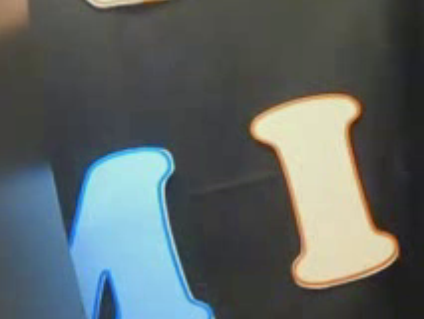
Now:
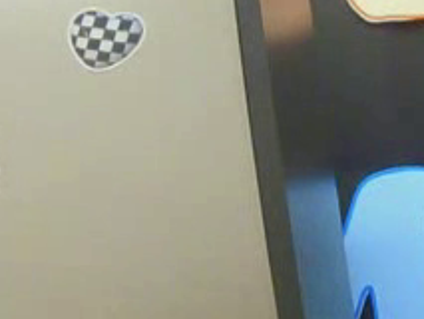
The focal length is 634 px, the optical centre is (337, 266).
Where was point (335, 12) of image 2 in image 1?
[62, 0]
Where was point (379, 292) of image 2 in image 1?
[116, 275]
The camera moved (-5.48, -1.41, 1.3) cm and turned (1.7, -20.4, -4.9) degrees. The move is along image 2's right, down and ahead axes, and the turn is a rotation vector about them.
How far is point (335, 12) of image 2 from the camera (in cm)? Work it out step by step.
In image 1: (62, 0)
Lens distortion: too large to triangulate
Estimated depth ≈ 86.5 cm
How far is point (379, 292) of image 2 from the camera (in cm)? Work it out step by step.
In image 1: (116, 275)
Lens distortion: too large to triangulate
Estimated depth ≈ 85.6 cm
